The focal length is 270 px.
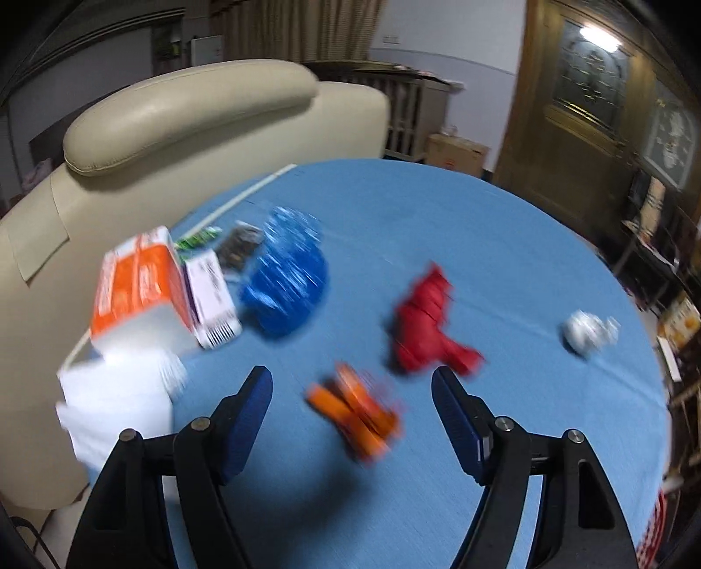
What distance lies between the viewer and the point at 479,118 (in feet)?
5.679

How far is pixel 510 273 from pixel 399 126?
180.8 cm

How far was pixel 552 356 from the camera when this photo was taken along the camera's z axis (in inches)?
9.02

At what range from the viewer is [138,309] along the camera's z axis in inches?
6.14

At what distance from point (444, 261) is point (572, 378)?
215mm

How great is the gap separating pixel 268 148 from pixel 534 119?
231.6 cm

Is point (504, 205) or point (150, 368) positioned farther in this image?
point (504, 205)

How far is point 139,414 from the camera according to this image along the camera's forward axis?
5.67 inches

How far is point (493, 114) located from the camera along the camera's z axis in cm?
162.6

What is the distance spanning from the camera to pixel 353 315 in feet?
0.842

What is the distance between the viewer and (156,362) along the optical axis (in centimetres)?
16.3

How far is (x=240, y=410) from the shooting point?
79 mm

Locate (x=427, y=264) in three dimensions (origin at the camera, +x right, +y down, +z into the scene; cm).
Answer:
(9.4, -4.3, 31.3)

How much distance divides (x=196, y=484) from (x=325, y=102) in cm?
69.5

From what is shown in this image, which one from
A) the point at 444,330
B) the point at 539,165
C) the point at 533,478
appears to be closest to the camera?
the point at 533,478

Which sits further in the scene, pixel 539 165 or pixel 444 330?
pixel 539 165

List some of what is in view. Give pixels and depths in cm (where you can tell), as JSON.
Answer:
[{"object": "round blue table", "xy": [504, 272], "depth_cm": 31.7}, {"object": "white paper ball", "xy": [589, 331]}, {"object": "orange wrapper", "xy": [355, 412], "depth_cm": 17.3}, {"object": "blue crumpled bag", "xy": [287, 276], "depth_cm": 20.6}, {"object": "small white carton", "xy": [210, 293], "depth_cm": 24.0}, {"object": "red crumpled wrapper", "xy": [430, 324], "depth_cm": 21.3}]

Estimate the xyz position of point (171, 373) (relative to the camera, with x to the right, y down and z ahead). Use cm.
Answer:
(-14.0, 5.7, 17.2)
